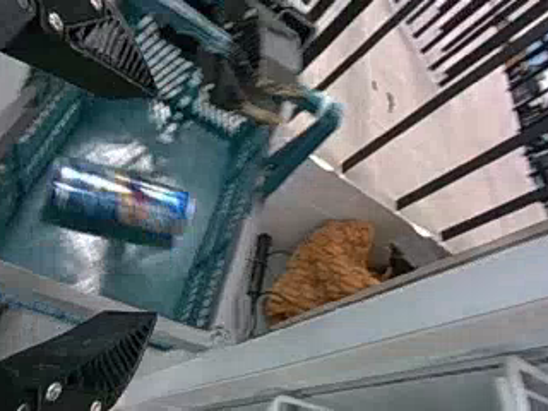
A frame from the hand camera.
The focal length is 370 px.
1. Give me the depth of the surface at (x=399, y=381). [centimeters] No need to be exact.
Looking through the camera, the surface at (x=399, y=381) is about 37 cm away.
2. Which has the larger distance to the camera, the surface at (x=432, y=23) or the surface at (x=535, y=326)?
Depth comparison of the surface at (x=432, y=23) and the surface at (x=535, y=326): the farther is the surface at (x=432, y=23).
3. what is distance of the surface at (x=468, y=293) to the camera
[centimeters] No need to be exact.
From the viewpoint of this photo, the surface at (x=468, y=293) is 25 cm away.
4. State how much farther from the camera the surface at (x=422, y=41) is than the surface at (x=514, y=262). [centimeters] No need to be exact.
Depth-wise, the surface at (x=422, y=41) exceeds the surface at (x=514, y=262) by 251 cm.
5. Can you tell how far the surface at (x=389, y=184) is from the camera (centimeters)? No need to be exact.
The distance from the camera to the surface at (x=389, y=184) is 142 cm.
